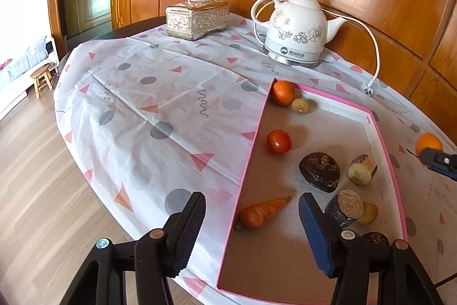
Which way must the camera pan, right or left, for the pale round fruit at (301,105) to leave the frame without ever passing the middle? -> left
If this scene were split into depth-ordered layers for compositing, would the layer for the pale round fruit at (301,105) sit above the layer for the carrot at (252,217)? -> no
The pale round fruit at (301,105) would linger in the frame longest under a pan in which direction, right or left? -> right
